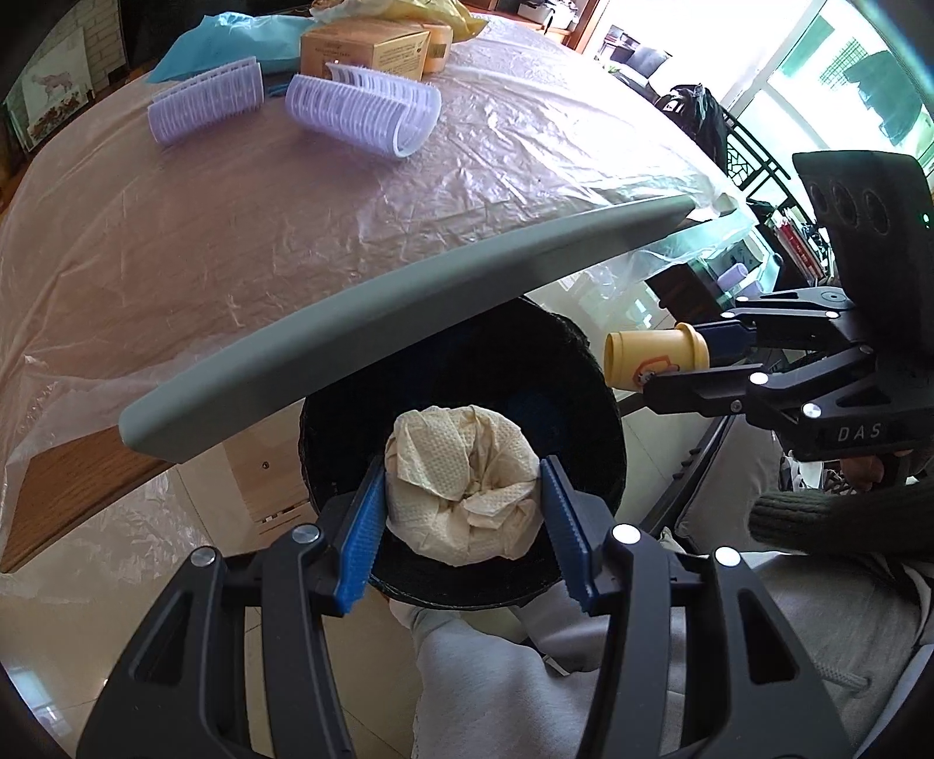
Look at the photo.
1. gripper aperture needed for the cream paper napkin? Report lengths in meters.
0.048m.
2. Of the black round bin and the cream paper napkin, which is a longer way from the camera?
The black round bin.
